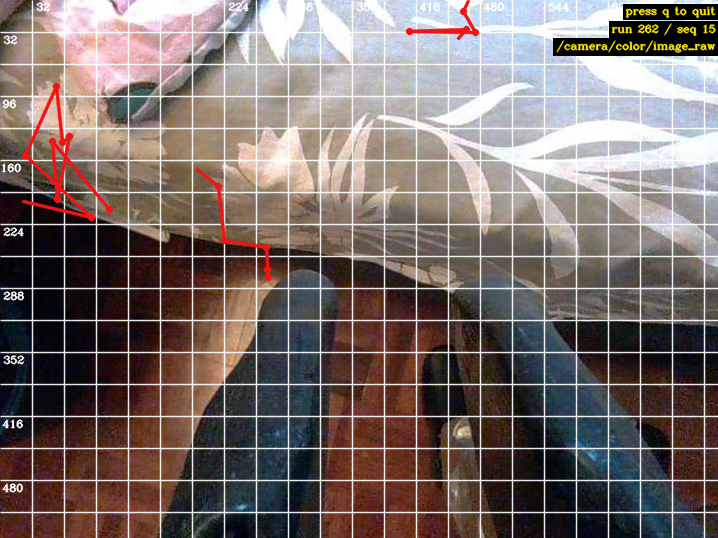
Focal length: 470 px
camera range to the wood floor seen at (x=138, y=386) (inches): 26.9
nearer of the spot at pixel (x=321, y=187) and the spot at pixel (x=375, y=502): spot at pixel (x=321, y=187)
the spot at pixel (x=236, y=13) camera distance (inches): 9.9
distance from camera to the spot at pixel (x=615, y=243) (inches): 10.1
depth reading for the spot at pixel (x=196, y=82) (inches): 10.5
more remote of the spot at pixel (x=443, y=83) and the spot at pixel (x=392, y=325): spot at pixel (x=392, y=325)
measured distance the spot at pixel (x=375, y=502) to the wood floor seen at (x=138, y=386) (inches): 15.0
